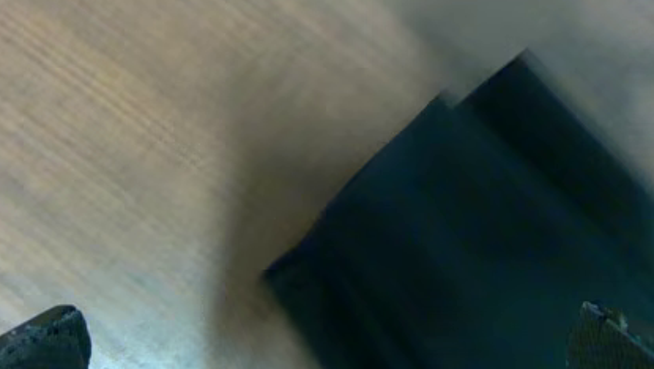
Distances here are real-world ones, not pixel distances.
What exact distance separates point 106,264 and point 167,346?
0.033 metres

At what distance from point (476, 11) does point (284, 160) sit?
96 millimetres

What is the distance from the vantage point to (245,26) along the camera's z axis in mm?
187

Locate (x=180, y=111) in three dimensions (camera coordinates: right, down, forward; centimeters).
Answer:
(-5.2, -2.6, 18.0)

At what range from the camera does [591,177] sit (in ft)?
0.623

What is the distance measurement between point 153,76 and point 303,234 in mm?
77

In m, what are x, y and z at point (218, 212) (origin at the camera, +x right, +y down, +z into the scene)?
(-0.037, 0.009, 0.175)

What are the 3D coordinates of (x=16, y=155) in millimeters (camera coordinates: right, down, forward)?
(-105, -10, 172)

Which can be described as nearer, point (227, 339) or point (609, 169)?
point (227, 339)

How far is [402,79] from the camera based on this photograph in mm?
190

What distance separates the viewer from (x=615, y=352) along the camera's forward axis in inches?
3.28

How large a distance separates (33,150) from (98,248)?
4.1cm

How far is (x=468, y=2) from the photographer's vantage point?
0.649ft

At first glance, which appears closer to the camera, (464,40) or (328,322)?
(328,322)

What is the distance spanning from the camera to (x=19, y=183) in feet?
0.559

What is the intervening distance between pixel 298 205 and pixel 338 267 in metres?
0.025

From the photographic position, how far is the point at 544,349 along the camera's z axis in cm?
17.8

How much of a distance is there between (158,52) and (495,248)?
5.49 inches

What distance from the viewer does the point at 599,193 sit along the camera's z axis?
7.45 inches

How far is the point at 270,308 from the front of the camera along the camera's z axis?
17.2cm
